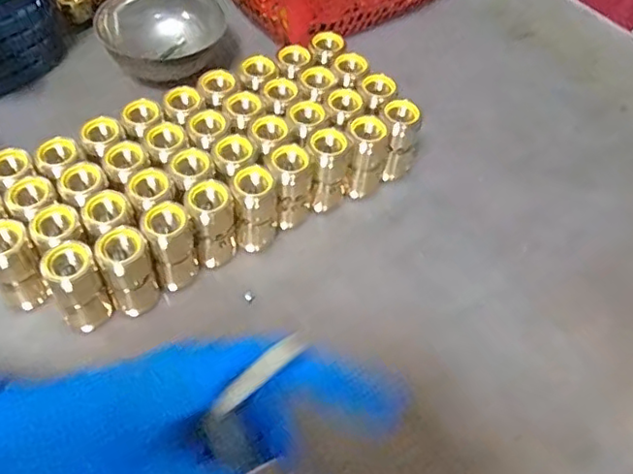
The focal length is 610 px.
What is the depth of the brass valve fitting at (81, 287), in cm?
38.7
